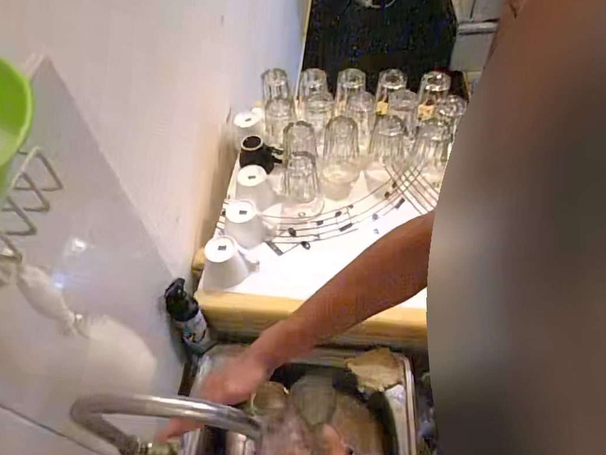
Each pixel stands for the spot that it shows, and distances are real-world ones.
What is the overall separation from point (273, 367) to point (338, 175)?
16.77 inches

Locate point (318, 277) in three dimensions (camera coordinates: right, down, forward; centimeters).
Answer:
(2.9, 9.5, 83.6)

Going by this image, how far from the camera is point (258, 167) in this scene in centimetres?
92.2

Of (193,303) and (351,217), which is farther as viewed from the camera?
(351,217)

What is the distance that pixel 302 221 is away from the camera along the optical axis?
2.939ft

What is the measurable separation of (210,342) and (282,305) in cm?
15.3

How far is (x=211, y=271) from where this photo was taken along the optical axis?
0.783 metres

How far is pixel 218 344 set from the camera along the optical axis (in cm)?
81.6

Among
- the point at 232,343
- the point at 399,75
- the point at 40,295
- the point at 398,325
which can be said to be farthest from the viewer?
the point at 399,75

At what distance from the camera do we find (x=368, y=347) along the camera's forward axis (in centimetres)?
78.9

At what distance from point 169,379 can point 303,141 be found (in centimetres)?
51.2

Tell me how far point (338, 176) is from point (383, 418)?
1.614ft

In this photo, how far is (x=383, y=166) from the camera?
3.063ft

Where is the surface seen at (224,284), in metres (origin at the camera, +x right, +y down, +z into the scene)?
(-0.145, 0.105, 0.798)

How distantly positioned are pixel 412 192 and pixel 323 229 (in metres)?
0.207

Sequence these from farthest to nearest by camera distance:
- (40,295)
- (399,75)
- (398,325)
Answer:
(399,75)
(398,325)
(40,295)

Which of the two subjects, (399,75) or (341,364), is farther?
(399,75)

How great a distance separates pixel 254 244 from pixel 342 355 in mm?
269

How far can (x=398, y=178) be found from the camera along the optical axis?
0.935m

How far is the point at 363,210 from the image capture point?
35.43 inches

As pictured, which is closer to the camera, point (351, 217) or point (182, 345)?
point (182, 345)

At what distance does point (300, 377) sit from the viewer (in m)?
0.796

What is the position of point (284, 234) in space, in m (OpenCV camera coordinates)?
(-0.037, 0.014, 0.873)
